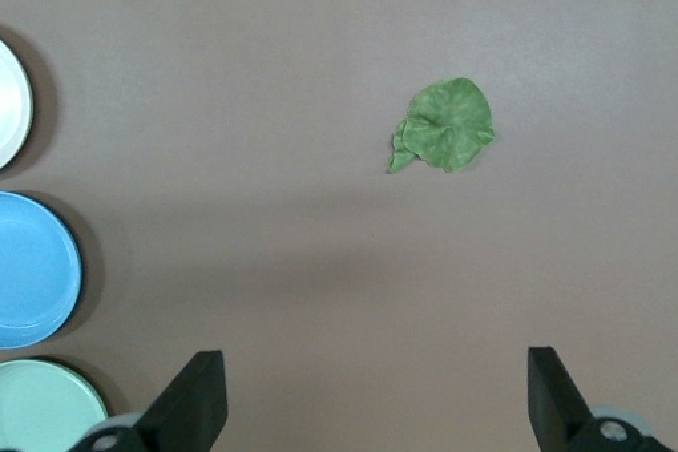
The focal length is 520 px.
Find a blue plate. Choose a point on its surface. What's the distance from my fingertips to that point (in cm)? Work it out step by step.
Where the fingertips would meet: pixel (378, 355), depth ≈ 16.4 cm
Blue plate: pixel (32, 262), depth ≈ 63.9 cm
Forward = object depth − fingertip depth = 63.9 − 16.4 = 47.5 cm
Right of the fingertips ≈ -46.6 cm
Down from the fingertips ≈ 5.8 cm
Total distance = √(forward² + right² + down²) = √(47.5² + (-46.6)² + 5.8²) = 66.8 cm
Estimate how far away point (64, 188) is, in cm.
63.9
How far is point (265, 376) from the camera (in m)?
0.659
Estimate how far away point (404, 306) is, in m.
0.646
